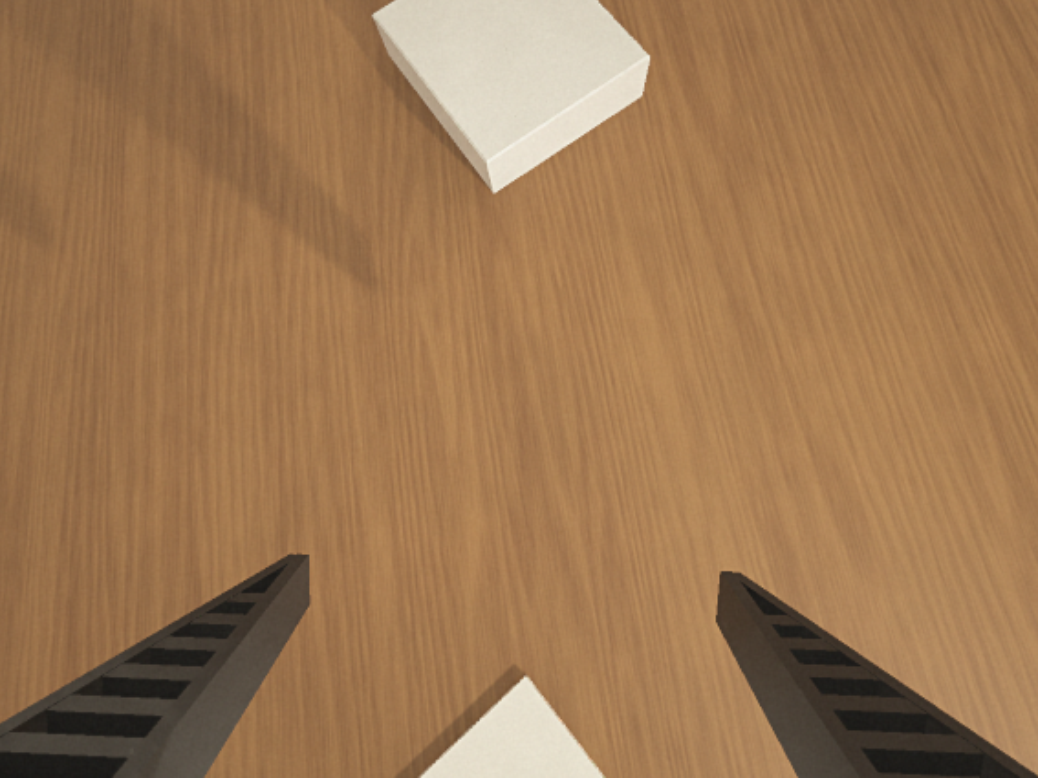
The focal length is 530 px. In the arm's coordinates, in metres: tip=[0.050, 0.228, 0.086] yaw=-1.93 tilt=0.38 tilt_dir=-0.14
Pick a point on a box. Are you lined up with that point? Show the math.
Box: pixel (511, 54)
Where the gripper would land: (529, 546)
Gap right in the image ~ -0.011 m
Gap up in the image ~ 0.182 m
Image right, in the arm's axes = (cos(yaw), sin(yaw)) = (cos(-1.93), sin(-1.93)) = (-0.352, -0.936)
Image up, in the arm's axes = (-sin(yaw), cos(yaw)) = (0.936, -0.352)
Move = gap right * image right + gap up * image up = -0.011 * (-0.352, -0.936) + 0.182 * (0.936, -0.352) = (0.174, -0.054) m
Target = tip + move = (0.050, 0.228) + (0.174, -0.054) = (0.224, 0.174) m
Length of the move = sqrt(0.174**2 + (-0.054)**2) = 0.182 m
Lined up (within 0.02 m)? 0.182 >= 0.02, so no
